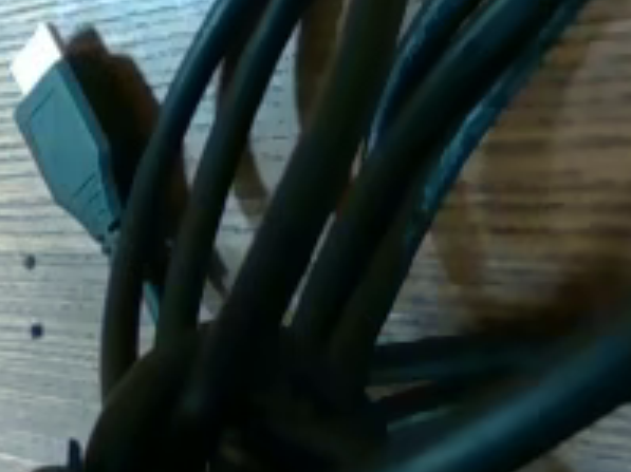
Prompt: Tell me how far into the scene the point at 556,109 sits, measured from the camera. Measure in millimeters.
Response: around 142 millimeters

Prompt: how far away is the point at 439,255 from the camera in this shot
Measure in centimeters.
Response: around 15.5 centimeters

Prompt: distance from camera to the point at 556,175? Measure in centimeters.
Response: around 14.3 centimeters

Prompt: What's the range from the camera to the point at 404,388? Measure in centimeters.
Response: around 15.6 centimeters

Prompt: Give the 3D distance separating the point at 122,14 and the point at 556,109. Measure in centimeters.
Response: around 8.0 centimeters

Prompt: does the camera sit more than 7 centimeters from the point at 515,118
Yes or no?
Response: yes

